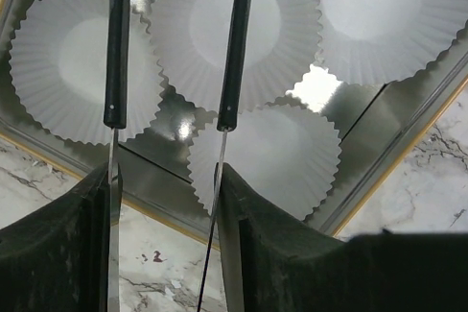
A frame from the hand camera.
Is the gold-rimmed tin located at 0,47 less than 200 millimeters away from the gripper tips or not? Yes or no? Yes
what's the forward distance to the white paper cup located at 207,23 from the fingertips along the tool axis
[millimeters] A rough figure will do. 86 millimeters
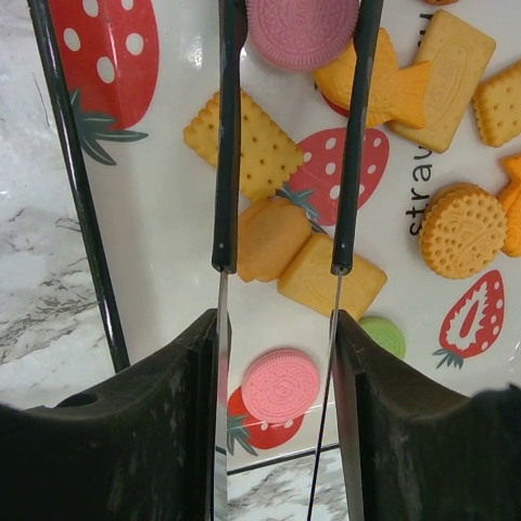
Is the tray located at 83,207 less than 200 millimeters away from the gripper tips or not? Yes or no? Yes
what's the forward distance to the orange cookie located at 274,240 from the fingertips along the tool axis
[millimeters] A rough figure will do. 51 millimeters
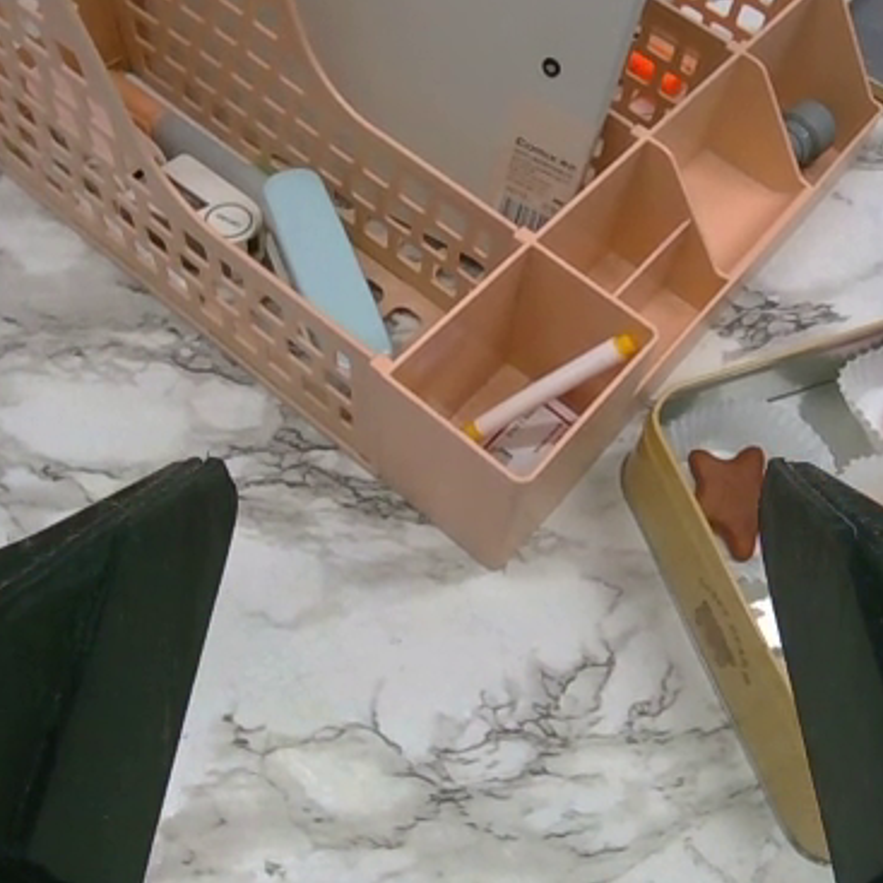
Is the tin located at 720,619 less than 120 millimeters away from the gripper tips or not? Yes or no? No
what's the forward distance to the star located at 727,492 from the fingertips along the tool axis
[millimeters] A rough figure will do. 134 millimeters
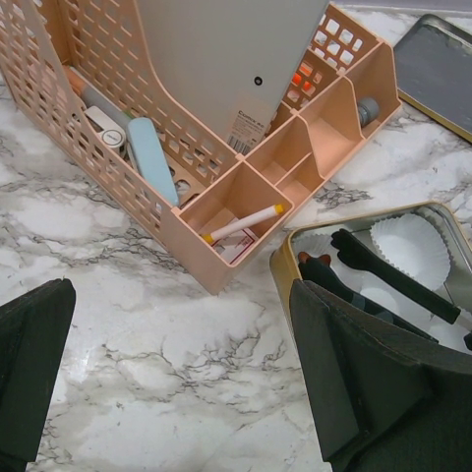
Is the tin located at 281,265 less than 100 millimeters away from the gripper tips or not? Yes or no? No
